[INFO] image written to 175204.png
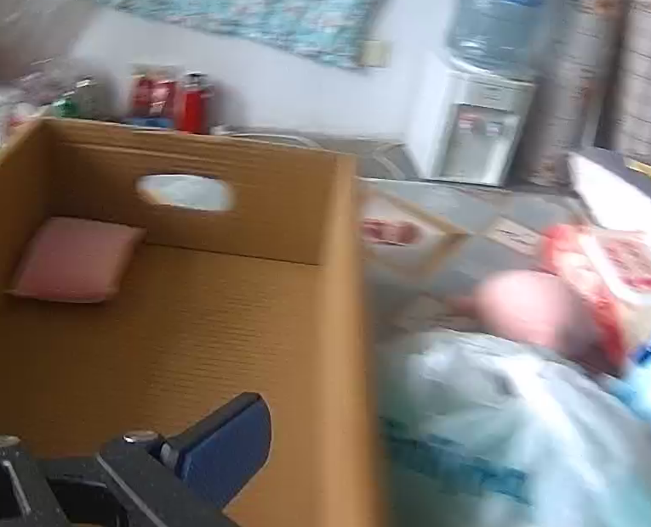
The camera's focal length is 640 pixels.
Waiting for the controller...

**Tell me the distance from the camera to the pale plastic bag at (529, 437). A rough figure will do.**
30cm

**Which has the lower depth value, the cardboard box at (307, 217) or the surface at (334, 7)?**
The cardboard box at (307, 217)

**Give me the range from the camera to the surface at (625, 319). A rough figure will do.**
51cm

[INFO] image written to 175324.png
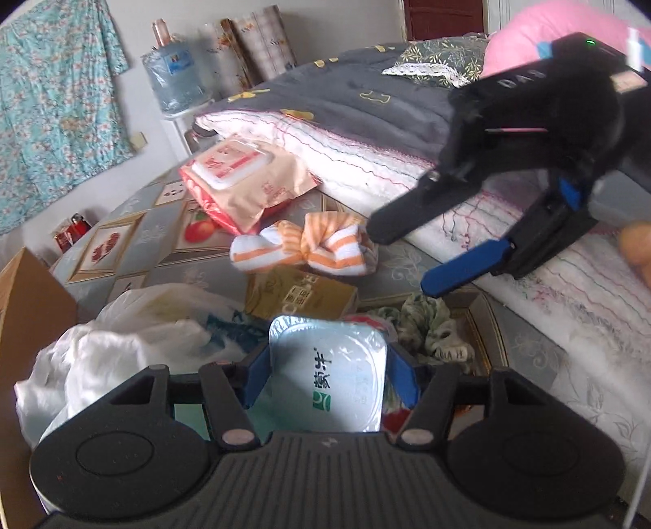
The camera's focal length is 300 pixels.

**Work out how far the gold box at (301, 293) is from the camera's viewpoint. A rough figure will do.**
23cm

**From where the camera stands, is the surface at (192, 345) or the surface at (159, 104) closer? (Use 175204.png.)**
The surface at (192, 345)

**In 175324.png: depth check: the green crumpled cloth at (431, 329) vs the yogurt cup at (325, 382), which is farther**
The green crumpled cloth

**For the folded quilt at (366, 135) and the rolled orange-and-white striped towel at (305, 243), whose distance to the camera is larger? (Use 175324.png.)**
The folded quilt

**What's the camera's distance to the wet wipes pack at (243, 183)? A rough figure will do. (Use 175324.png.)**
31cm

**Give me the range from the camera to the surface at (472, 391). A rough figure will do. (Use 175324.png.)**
8cm

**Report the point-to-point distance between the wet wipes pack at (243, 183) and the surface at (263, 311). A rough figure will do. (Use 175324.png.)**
16cm

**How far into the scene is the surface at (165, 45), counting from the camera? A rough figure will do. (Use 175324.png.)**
100cm

